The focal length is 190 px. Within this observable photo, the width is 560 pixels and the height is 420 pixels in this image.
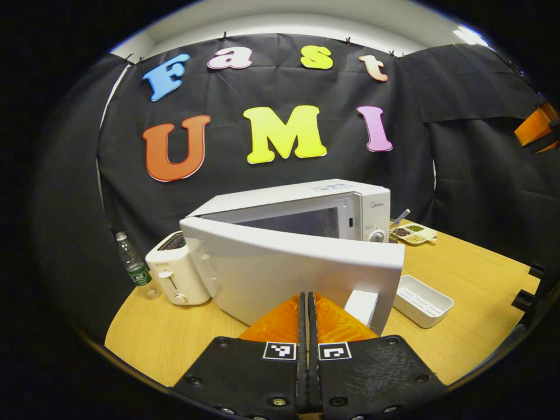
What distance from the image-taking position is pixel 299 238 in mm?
159

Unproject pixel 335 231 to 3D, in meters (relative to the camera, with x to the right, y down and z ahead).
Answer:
(0.113, 0.050, 0.365)

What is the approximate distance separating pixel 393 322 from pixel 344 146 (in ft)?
2.586

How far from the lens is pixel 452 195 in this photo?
0.673 meters

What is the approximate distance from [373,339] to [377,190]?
31.8 centimetres

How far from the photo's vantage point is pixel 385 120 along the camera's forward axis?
74.6 cm

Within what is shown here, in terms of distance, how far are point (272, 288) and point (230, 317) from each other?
234 mm

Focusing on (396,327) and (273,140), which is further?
(273,140)

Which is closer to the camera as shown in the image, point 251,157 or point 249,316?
point 249,316

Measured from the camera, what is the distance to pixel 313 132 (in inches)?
29.29

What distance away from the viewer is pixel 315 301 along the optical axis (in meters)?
0.119

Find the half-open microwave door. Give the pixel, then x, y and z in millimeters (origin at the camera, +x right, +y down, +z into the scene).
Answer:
(289, 274), at (7, 63, 153)

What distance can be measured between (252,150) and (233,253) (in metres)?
0.614

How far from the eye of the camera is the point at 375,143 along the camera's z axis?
77.7cm

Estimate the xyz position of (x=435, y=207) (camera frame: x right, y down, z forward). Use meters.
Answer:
(0.827, -0.016, 0.746)

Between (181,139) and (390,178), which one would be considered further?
(390,178)

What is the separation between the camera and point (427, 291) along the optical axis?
0.779ft

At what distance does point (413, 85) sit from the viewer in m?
0.622
